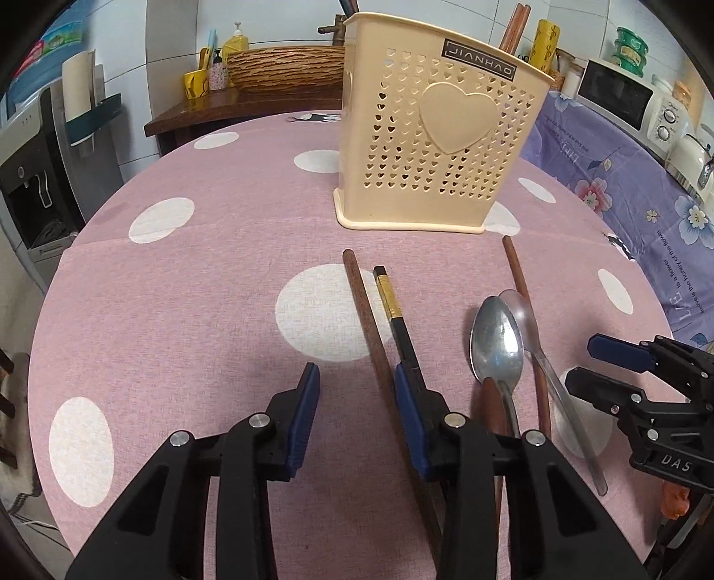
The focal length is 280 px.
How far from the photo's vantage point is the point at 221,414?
0.110m

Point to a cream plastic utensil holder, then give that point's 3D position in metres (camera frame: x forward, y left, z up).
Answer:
(429, 134), at (0.145, -0.045, 0.104)

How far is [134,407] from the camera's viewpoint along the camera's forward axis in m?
0.100

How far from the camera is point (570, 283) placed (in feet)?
0.663

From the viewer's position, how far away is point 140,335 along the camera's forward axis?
0.126 m

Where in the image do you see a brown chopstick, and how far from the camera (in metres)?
(371,321), 0.149 metres

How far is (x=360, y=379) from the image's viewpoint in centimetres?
13.1

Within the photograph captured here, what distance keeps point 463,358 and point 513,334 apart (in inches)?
1.26

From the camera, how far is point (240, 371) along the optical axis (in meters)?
0.125

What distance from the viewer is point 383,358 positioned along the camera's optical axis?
138 millimetres

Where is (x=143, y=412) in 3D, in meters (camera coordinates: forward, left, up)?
(0.100, 0.111, -0.058)

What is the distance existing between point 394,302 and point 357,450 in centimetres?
8.5

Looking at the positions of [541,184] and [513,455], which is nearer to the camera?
[513,455]

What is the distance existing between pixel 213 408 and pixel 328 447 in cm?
5.8

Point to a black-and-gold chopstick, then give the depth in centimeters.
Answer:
(397,317), 15.1 centimeters

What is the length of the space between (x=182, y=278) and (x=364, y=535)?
18.1cm

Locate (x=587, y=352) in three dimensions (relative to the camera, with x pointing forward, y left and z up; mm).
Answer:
(155, -180, -41)

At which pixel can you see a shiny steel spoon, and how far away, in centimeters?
[498,344], 13.3 centimeters

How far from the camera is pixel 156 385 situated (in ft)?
0.365

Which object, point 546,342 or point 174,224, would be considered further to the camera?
point 174,224

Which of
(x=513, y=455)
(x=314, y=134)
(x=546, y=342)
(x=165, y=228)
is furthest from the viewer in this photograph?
(x=314, y=134)

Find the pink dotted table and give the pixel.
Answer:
(201,277)

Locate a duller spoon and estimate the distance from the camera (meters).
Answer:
[527,321], 0.153 meters
